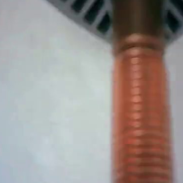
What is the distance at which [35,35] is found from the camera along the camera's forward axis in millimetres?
117

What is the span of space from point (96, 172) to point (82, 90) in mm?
62

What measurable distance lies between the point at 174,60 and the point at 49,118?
0.078m

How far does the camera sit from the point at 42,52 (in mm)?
121

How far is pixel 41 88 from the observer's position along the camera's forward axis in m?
0.129

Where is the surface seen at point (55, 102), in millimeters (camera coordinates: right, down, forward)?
(-21, 7, 133)

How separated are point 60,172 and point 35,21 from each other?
101 mm

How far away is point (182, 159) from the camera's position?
150 mm

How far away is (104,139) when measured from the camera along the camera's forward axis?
14.4 centimetres

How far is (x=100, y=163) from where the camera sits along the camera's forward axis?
0.151m

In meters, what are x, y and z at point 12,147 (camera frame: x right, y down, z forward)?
(-0.053, 0.038, 0.146)

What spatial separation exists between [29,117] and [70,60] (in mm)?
45

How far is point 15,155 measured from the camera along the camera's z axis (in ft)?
0.488

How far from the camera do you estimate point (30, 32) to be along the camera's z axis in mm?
116

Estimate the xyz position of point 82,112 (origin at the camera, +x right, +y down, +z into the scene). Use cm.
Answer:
(-0.5, 1.3, 13.6)

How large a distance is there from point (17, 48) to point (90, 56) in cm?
4.1

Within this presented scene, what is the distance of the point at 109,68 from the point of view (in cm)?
12.5

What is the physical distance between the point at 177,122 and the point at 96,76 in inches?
2.20
